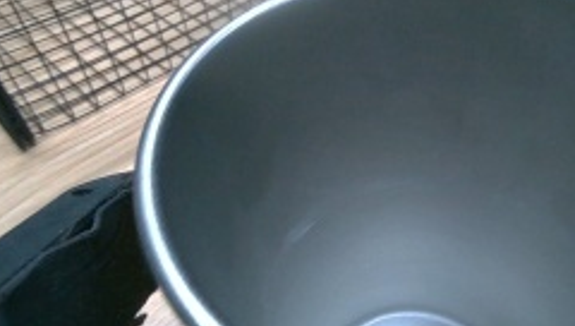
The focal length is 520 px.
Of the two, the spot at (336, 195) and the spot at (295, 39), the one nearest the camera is the spot at (295, 39).
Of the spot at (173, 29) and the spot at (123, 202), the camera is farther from the spot at (173, 29).
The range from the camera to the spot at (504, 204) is 11.7 centimetres.
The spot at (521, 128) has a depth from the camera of 10.5 centimetres.
